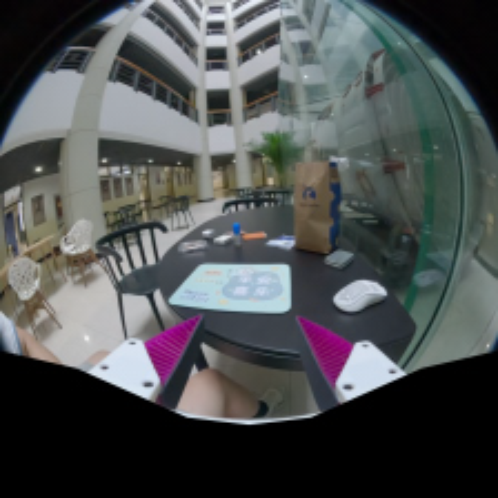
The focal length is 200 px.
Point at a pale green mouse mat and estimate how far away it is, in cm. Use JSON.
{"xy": [232, 287], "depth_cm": 44.5}
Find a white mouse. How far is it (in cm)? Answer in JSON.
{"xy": [359, 294], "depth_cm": 32.8}
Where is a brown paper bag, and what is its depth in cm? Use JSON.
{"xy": [314, 207], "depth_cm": 56.0}
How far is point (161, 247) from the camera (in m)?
3.390
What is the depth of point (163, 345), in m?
0.104
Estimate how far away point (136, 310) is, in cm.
164.2
